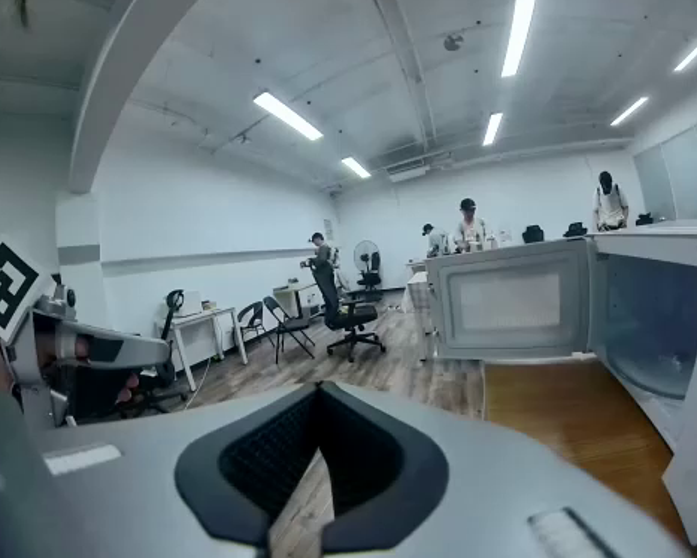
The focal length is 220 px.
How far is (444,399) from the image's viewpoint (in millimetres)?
1438

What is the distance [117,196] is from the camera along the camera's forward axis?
1.590 metres

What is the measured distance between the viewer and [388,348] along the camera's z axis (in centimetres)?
248.2

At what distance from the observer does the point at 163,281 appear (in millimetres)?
2092

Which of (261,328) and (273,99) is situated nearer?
(273,99)

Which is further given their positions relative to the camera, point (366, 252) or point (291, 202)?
point (366, 252)

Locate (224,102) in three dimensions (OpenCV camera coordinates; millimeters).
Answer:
(-1417, -2115, 2016)

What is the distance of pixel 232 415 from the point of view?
0.070 meters

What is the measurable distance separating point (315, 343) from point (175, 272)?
201.3 centimetres

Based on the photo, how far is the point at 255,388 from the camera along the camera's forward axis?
191.7 centimetres

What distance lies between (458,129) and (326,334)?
487.3 cm

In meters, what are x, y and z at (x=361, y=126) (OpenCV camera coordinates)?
(0.280, -2.624, 3.459)

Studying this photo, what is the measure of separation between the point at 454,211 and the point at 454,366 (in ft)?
13.665

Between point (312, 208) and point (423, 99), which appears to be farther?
point (312, 208)

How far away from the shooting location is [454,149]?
4.509 metres

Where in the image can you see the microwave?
(681, 330)

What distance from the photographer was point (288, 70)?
187.7 cm

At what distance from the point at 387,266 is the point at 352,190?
2.197 metres
